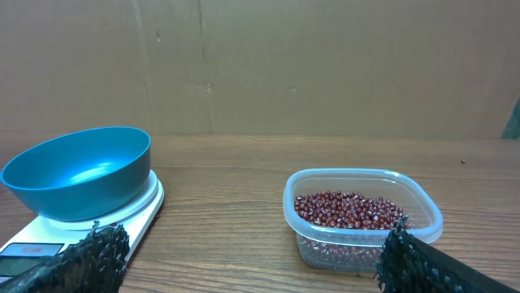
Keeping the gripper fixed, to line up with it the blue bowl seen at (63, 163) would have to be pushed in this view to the right.
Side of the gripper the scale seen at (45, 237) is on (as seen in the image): left
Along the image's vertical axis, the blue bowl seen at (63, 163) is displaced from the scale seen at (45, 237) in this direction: up.
